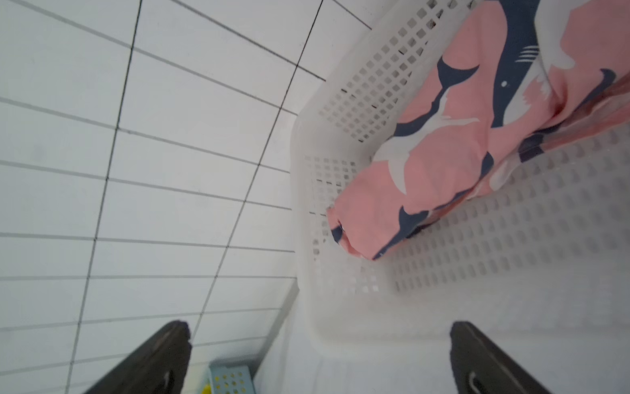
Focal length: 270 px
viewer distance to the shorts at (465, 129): 8.5 in
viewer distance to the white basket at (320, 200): 13.5 in
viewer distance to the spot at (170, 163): 12.6 in
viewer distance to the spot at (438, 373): 10.6 in
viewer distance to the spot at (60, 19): 8.6 in
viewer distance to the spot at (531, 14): 6.4 in
